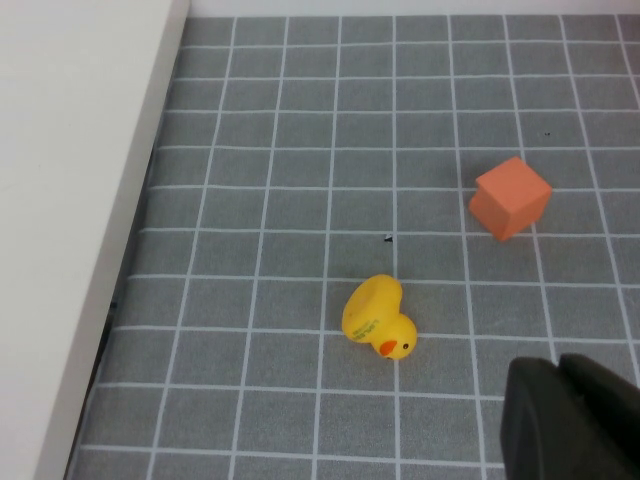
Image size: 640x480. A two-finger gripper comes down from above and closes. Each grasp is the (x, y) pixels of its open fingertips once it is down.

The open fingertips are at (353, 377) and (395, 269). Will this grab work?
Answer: Yes

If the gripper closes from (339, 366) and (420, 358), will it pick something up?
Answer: No

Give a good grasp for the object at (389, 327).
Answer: [[331, 367], [418, 282]]

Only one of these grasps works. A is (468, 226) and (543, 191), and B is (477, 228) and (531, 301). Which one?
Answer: A

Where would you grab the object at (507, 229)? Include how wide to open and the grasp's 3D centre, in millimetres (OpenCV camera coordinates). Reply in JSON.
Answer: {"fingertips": [[468, 242], [558, 191]], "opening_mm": 81, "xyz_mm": [142, -24, 436]}

